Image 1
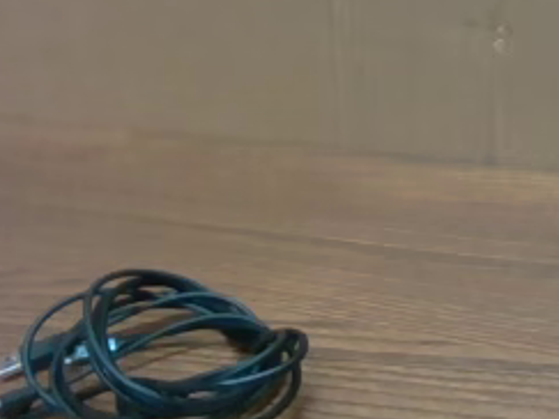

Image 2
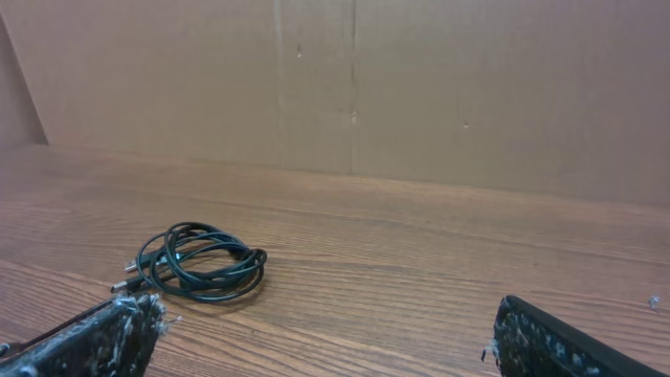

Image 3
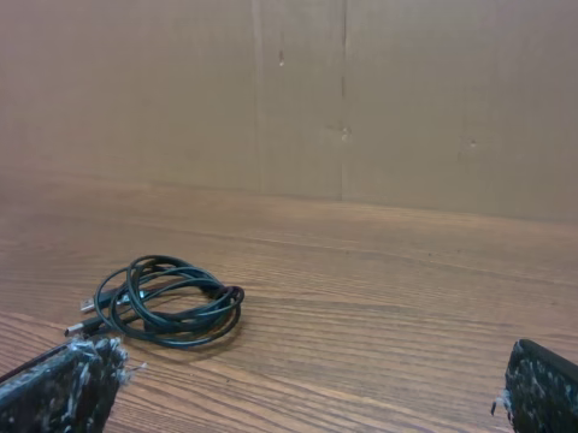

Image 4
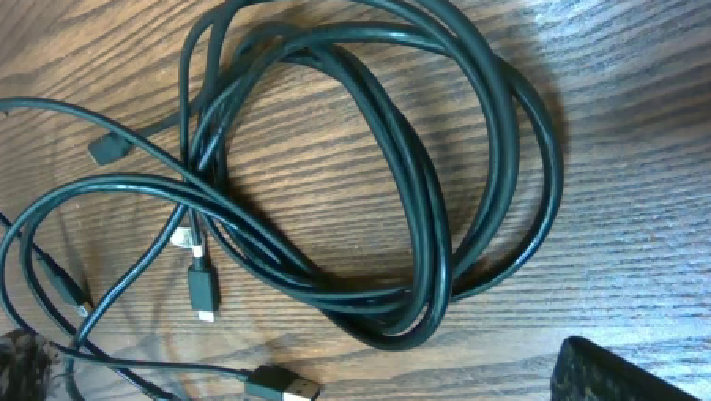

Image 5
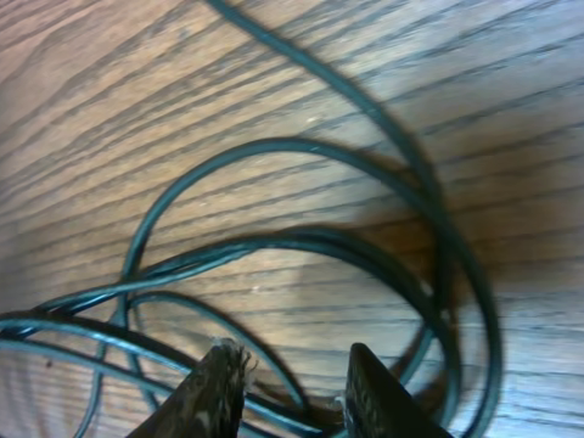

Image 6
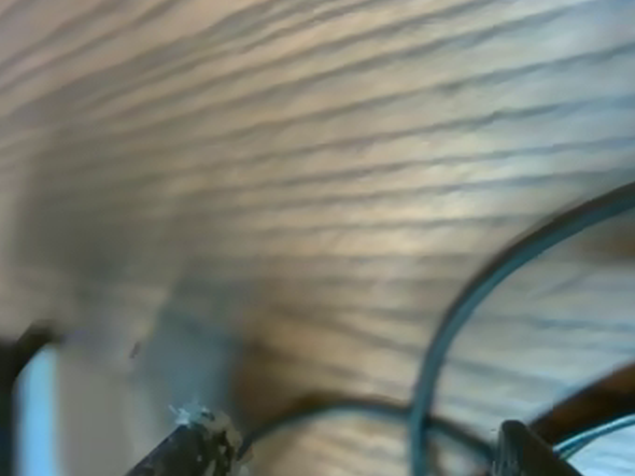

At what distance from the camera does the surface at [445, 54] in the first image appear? 611 millimetres
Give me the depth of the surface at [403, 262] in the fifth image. 112 millimetres
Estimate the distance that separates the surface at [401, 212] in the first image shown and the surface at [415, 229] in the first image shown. 30 millimetres
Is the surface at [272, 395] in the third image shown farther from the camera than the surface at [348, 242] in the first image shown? no
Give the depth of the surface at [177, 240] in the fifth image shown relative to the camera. 146 millimetres
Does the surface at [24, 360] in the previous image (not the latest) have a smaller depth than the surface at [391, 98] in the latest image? no
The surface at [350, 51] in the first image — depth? 653 millimetres
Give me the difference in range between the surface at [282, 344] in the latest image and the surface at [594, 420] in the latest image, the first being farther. 48 millimetres
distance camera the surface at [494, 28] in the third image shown 478 millimetres
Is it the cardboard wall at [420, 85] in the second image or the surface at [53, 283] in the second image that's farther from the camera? the cardboard wall at [420, 85] in the second image
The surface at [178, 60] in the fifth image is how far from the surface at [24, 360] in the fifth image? 180 millimetres
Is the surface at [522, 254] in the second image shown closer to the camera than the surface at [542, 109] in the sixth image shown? no
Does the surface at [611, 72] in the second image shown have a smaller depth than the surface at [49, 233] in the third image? yes
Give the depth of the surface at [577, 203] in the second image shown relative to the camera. 533 millimetres
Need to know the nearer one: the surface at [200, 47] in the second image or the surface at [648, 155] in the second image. the surface at [648, 155] in the second image
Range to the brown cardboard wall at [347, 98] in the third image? 581 millimetres
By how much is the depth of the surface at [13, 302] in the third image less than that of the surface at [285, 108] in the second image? 195 millimetres
